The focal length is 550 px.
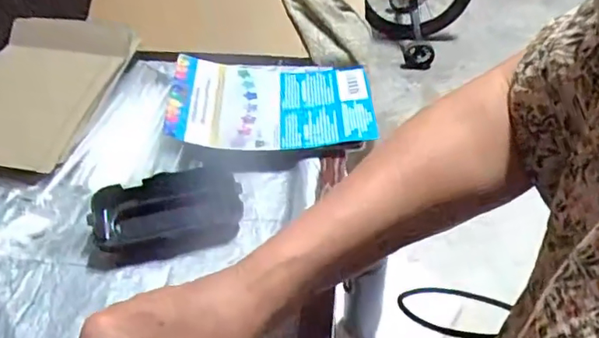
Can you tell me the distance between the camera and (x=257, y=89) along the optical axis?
0.520 m

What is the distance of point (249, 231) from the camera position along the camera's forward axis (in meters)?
0.427

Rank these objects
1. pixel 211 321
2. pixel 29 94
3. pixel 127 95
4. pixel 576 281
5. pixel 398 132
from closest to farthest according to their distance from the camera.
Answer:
pixel 576 281
pixel 211 321
pixel 398 132
pixel 127 95
pixel 29 94

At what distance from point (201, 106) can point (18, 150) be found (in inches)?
9.85

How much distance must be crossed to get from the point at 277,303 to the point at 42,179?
0.262m

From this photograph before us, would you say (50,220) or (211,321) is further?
(50,220)

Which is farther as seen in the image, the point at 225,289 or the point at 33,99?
the point at 33,99

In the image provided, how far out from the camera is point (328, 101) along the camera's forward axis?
50.0 centimetres

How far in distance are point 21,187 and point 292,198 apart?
0.222m

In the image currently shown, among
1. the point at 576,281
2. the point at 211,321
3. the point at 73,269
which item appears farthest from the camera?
the point at 73,269

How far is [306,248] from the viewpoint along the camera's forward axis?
30.2cm

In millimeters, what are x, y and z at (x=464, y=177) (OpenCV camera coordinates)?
(98, 5, 325)

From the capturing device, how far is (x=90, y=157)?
1.518 ft

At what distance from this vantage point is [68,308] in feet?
1.247

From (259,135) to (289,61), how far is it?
1.735 ft

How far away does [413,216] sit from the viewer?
1.060 feet

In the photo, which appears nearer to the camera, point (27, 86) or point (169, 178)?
point (169, 178)

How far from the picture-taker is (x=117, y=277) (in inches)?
15.59

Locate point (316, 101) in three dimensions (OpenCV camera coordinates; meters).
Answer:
(0.015, -0.062, 0.503)

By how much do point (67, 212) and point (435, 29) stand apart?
74.77 inches

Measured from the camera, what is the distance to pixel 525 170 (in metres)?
0.342

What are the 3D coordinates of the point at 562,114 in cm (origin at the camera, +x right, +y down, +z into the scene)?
(14.9, -3.1, 31.1)

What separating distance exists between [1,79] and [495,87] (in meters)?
0.473
